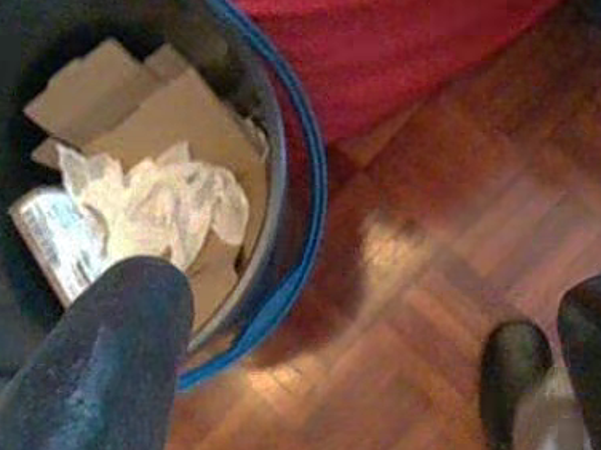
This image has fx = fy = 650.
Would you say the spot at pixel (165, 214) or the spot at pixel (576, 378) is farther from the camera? spot at pixel (165, 214)
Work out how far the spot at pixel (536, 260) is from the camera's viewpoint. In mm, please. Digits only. 630
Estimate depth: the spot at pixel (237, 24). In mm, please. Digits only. 438
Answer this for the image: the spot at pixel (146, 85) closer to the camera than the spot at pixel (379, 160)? yes
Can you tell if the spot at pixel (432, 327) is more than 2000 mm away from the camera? no
